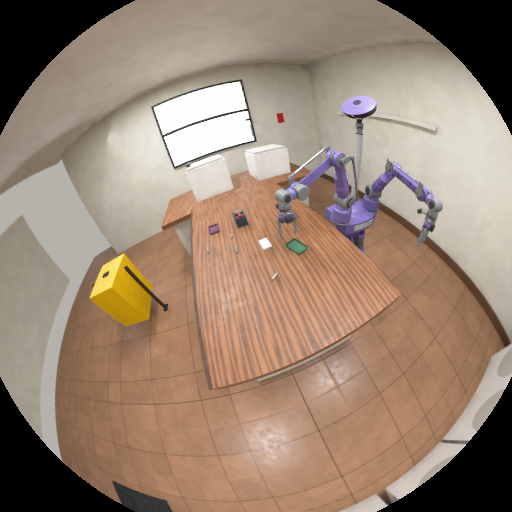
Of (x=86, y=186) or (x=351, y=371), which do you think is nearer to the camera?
(x=351, y=371)

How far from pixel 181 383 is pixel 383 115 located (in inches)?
171.18

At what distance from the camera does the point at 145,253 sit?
311.1 cm

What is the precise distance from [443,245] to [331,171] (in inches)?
118.52

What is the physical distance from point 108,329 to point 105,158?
10.708ft

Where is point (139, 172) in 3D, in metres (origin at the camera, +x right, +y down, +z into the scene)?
(-2.384, -1.709, 2.622)

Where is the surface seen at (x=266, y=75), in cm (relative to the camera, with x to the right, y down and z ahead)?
(21.4, -367.5, 205.7)

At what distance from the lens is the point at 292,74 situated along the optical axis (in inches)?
82.67

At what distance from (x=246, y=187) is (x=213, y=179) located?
16.76 inches

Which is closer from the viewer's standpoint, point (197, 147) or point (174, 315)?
point (174, 315)

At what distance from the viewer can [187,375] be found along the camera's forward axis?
133.3cm

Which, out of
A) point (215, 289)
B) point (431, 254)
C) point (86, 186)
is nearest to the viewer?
point (215, 289)

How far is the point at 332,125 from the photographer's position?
8.705ft

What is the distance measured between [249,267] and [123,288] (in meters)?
1.427

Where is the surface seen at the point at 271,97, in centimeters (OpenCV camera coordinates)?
(32.1, -328.5, 243.8)

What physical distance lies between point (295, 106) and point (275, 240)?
359.6 cm

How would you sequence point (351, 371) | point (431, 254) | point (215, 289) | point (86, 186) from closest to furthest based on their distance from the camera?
point (215, 289) < point (351, 371) < point (431, 254) < point (86, 186)

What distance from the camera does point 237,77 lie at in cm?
198.6

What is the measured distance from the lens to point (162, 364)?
1.434 metres

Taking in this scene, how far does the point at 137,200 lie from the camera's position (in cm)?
295.9

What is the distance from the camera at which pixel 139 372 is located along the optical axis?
135.6 cm

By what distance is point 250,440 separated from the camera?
2.667 feet

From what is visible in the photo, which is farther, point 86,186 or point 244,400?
point 86,186
